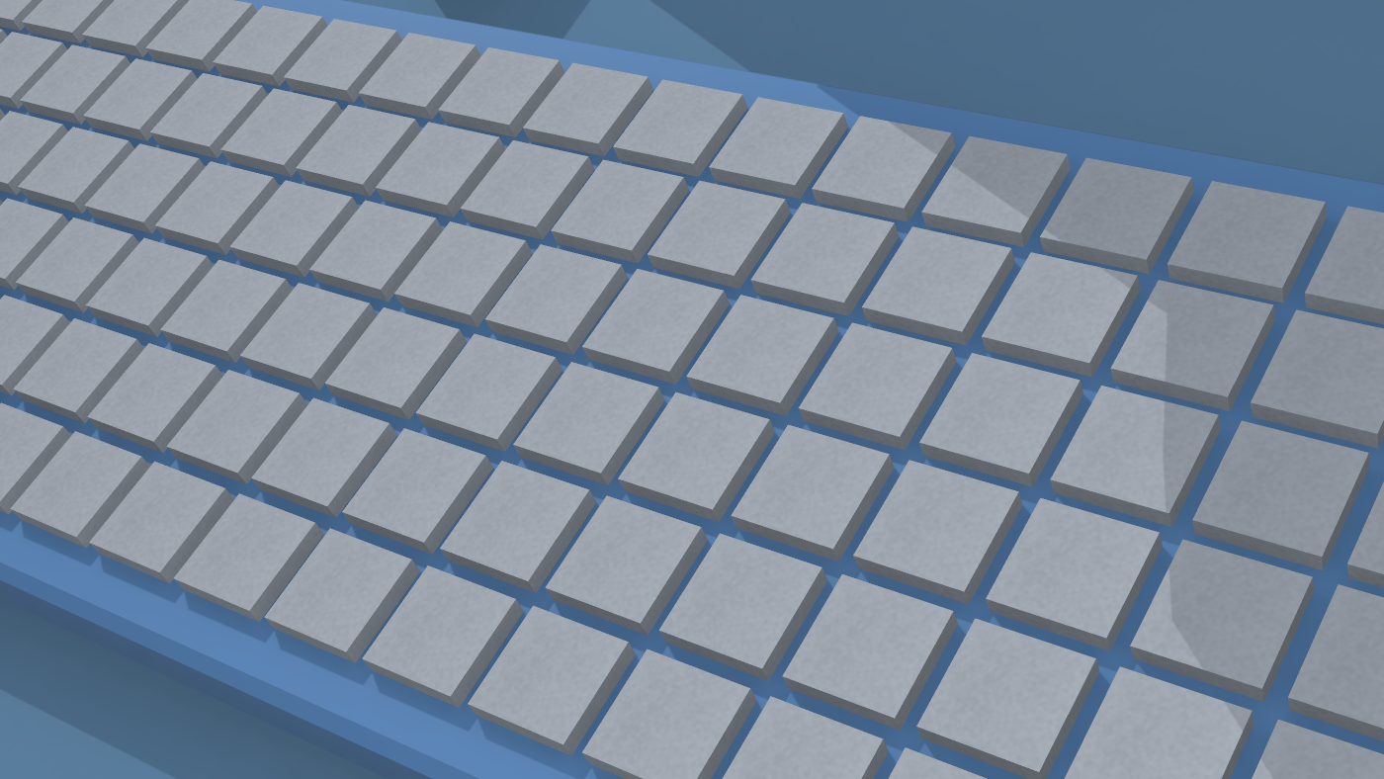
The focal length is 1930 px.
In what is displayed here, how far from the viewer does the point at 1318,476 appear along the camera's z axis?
0.23 meters

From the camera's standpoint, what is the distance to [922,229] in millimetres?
280

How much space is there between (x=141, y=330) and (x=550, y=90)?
0.262 ft

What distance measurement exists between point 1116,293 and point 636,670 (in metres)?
0.08

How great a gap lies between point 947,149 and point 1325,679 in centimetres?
10.6

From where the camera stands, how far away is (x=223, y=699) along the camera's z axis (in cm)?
28.2

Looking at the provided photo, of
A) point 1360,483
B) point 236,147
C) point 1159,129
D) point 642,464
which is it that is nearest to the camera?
point 1360,483

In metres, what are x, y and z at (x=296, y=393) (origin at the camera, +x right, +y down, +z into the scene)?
(-0.061, 0.001, 0.298)

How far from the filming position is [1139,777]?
0.22m

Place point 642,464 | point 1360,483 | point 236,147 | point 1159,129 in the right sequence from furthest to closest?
point 236,147, point 1159,129, point 642,464, point 1360,483

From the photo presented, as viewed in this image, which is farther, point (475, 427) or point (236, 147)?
point (236, 147)

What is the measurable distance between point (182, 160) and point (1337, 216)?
0.20 meters

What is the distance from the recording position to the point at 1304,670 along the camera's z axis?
0.22 metres

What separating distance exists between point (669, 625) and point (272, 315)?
10.0cm

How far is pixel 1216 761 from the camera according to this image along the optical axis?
0.21 m

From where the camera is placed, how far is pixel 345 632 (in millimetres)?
265

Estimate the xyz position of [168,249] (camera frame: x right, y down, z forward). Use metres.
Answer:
(-0.090, -0.024, 0.331)

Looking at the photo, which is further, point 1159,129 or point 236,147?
point 236,147

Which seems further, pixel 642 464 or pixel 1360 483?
pixel 642 464

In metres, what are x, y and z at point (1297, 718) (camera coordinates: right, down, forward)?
(0.069, 0.037, 0.218)

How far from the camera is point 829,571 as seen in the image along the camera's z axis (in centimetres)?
25.1

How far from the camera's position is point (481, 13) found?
38.1cm

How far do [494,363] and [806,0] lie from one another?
105mm
